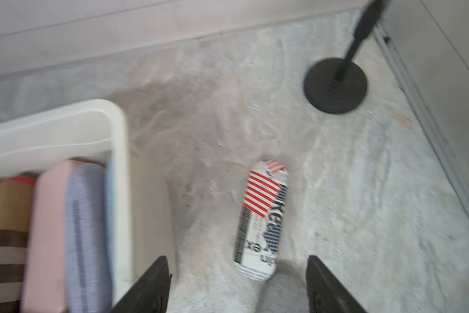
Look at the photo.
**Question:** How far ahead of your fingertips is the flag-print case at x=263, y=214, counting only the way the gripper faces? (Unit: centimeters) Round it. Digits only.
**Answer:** 16

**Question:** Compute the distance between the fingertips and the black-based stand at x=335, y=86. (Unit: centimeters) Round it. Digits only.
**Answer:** 37

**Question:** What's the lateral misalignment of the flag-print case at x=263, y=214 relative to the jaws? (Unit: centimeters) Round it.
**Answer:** right by 4

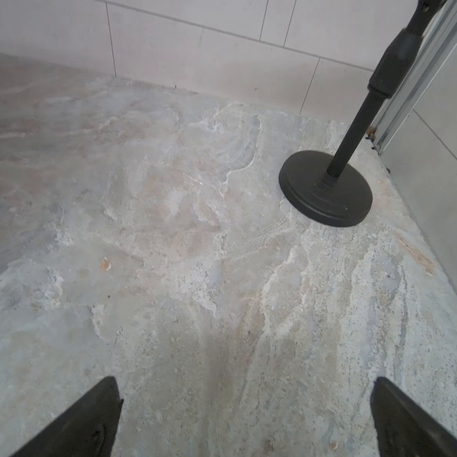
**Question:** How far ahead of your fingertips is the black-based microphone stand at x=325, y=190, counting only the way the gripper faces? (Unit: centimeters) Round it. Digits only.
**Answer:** 22

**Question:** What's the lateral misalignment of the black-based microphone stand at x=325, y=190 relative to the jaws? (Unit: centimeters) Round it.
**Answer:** right by 9

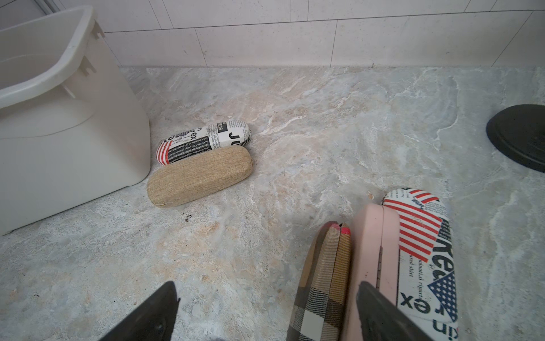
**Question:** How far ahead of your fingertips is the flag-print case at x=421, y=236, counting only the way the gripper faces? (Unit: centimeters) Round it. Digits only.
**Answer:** 9

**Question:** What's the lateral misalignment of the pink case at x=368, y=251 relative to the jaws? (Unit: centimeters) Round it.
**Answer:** right by 9

